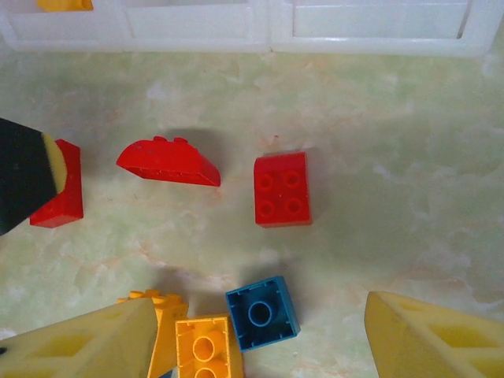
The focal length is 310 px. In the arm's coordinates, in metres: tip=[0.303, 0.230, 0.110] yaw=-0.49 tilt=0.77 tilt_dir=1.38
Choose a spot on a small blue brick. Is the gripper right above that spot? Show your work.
Small blue brick: at (261, 311)
Going straight down, the gripper lands at: (305, 295)
Gap right in the image: about -0.023 m
Gap up in the image: about -0.008 m
Image right, in the arm's axes = (cos(yaw), sin(yaw)) = (cos(-0.49), sin(-0.49)) = (0.882, -0.471)
Image up, in the arm's axes = (-sin(yaw), cos(yaw)) = (0.471, 0.882)
Move = gap right * image right + gap up * image up = -0.023 * (0.882, -0.471) + (-0.008) * (0.471, 0.882) = (-0.024, 0.004) m
New position = tip + move = (0.303, 0.230) + (-0.024, 0.004) = (0.279, 0.234) m
Distance to move = sqrt((-0.024)^2 + 0.004^2) = 0.024 m
Lined up (within 0.02 m)? 0.024 >= 0.02, so no
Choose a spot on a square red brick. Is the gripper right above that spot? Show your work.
Square red brick: at (283, 190)
Going straight down, the gripper lands at: (305, 295)
Gap right in the image: about -0.007 m
Gap up in the image: about 0.060 m
Image right, in the arm's axes = (cos(yaw), sin(yaw)) = (cos(-0.49), sin(-0.49)) = (0.882, -0.471)
Image up, in the arm's axes = (-sin(yaw), cos(yaw)) = (0.471, 0.882)
Move = gap right * image right + gap up * image up = -0.007 * (0.882, -0.471) + 0.060 * (0.471, 0.882) = (0.022, 0.056) m
New position = tip + move = (0.303, 0.230) + (0.022, 0.056) = (0.325, 0.286) m
Distance to move = sqrt(0.022^2 + 0.056^2) = 0.060 m
Lined up (within 0.02 m)? 0.060 >= 0.02, so no
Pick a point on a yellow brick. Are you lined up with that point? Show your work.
Yellow brick: at (206, 346)
Going straight down, the gripper lands at: (305, 295)
Gap right in the image: about -0.055 m
Gap up in the image: about -0.026 m
Image right, in the arm's axes = (cos(yaw), sin(yaw)) = (cos(-0.49), sin(-0.49)) = (0.882, -0.471)
Image up, in the arm's axes = (-sin(yaw), cos(yaw)) = (0.471, 0.882)
Move = gap right * image right + gap up * image up = -0.055 * (0.882, -0.471) + (-0.026) * (0.471, 0.882) = (-0.061, 0.003) m
New position = tip + move = (0.303, 0.230) + (-0.061, 0.003) = (0.242, 0.233) m
Distance to move = sqrt((-0.061)^2 + 0.003^2) = 0.061 m
Lined up (within 0.02 m)? 0.061 >= 0.02, so no
